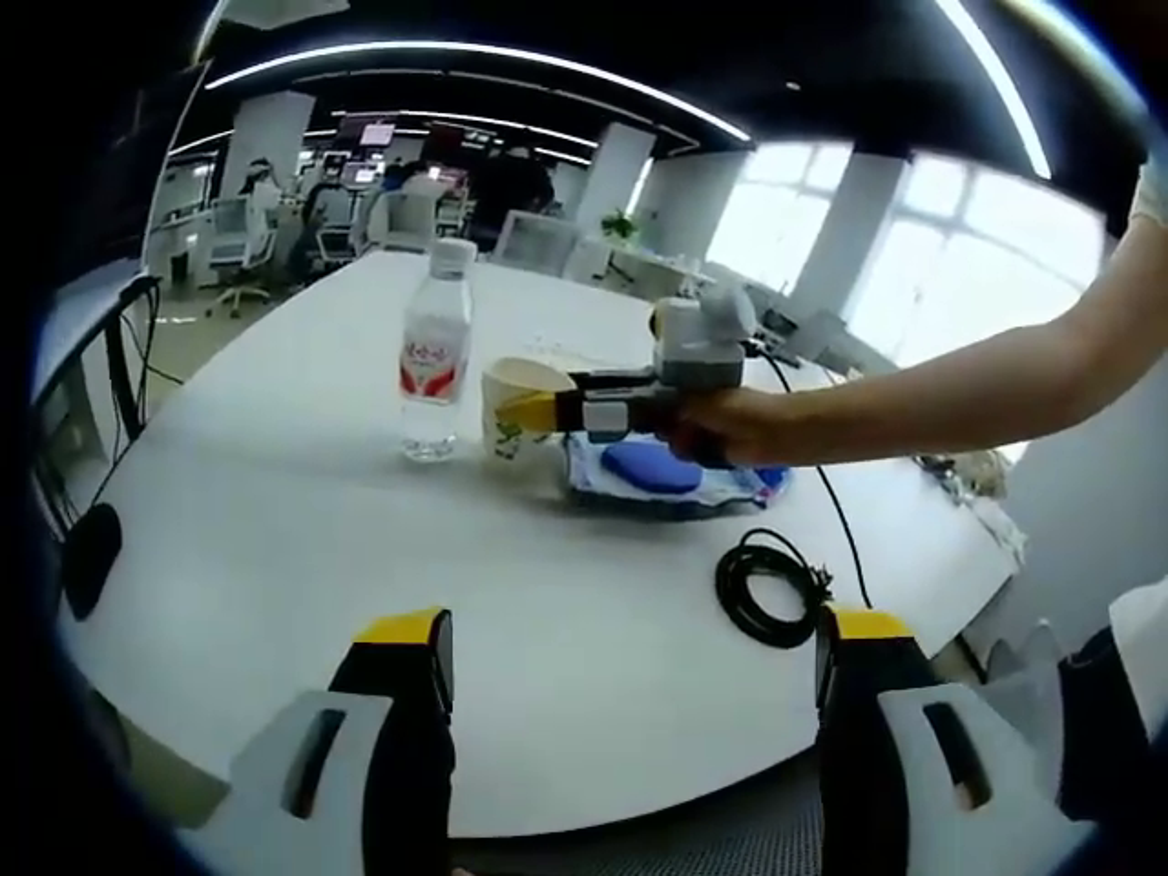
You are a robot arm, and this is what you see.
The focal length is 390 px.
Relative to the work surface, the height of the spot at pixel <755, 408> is 131 mm.
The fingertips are 111 mm off the work surface.
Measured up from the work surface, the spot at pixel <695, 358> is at 146 mm.
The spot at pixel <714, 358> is 150 mm above the work surface.
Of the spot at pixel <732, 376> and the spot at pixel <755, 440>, the spot at pixel <732, 376> is higher.
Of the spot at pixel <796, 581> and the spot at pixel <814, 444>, the spot at pixel <814, 444> is higher.
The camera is 217 mm above the work surface.
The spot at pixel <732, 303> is 192 mm above the work surface.
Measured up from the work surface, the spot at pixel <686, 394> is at 118 mm.
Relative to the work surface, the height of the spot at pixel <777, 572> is 0 mm.
